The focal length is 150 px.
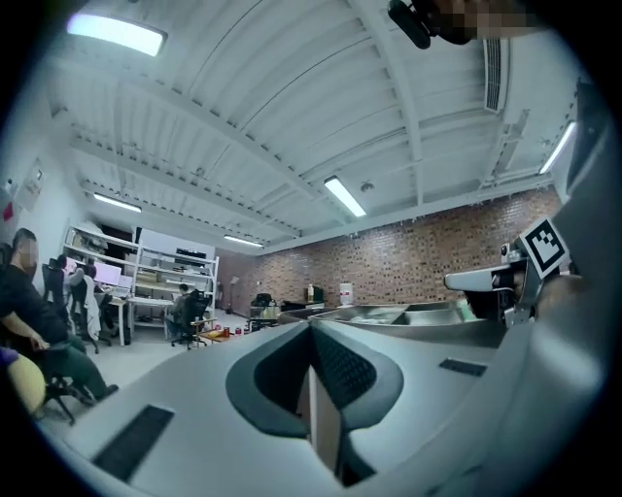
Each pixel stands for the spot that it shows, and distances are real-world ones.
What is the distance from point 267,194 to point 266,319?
9.227 ft

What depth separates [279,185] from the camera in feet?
9.80

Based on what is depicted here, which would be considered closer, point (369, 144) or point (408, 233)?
point (369, 144)

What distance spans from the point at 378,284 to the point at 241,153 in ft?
12.99

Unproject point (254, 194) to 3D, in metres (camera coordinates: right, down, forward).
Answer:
(-1.384, -1.214, 3.247)

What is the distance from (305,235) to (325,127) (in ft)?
12.20

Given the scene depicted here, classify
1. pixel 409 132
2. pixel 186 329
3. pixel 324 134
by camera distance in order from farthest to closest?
1. pixel 186 329
2. pixel 324 134
3. pixel 409 132

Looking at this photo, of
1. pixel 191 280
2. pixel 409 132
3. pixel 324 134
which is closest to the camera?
pixel 409 132

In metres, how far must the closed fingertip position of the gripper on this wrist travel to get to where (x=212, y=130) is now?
2.43

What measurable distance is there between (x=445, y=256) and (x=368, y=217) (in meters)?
2.11

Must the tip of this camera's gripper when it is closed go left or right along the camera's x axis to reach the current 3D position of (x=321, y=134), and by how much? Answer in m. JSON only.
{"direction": "right", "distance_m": 0.123}

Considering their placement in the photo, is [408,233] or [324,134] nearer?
[324,134]

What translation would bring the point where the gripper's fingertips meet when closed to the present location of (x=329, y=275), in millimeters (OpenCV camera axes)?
(514, 828, 4120)

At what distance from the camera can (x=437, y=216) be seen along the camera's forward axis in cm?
270.4

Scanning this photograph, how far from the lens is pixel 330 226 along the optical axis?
14.952ft

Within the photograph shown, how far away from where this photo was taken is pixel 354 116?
5.050 feet

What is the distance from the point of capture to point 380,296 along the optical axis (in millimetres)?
3206

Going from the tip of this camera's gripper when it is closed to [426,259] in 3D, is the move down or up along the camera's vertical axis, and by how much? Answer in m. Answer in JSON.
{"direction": "down", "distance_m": 0.262}

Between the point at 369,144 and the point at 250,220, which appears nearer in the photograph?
the point at 369,144

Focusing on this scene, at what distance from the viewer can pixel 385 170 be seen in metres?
2.44

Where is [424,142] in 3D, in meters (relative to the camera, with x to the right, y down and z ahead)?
(1.780, -1.646, 1.690)

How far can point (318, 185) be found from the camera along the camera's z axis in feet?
9.87

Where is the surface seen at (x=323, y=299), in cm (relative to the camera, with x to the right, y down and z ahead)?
(29.6, 147.6, 382.5)

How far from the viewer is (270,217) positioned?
14.260ft

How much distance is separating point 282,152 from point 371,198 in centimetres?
232.3

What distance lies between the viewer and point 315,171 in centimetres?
258.6

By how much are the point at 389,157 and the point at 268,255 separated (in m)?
5.67
